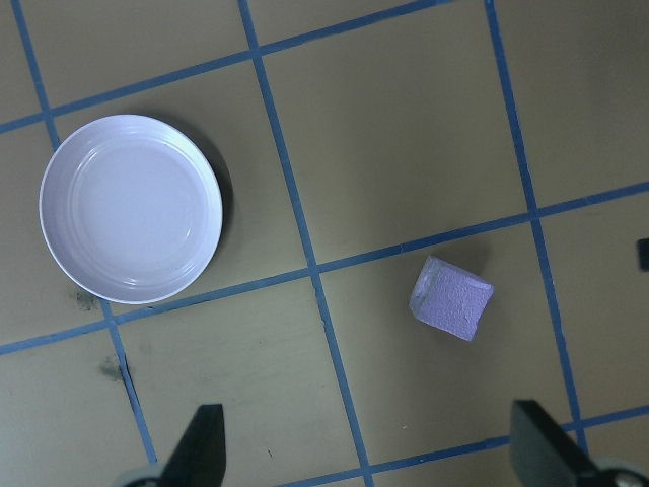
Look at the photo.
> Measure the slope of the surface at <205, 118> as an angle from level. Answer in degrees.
0
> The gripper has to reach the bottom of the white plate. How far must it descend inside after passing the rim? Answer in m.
0.02
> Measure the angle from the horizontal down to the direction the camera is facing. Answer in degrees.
82
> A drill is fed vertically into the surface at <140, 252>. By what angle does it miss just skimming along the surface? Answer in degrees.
89
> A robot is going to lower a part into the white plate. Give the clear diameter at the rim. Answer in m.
0.19
